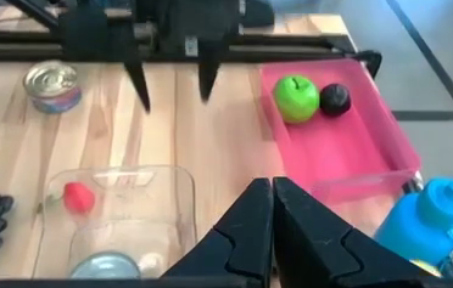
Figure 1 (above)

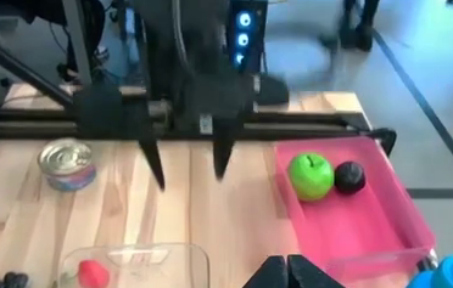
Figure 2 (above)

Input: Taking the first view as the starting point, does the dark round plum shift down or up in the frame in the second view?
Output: down
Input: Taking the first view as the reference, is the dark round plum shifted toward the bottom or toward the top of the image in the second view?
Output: toward the bottom
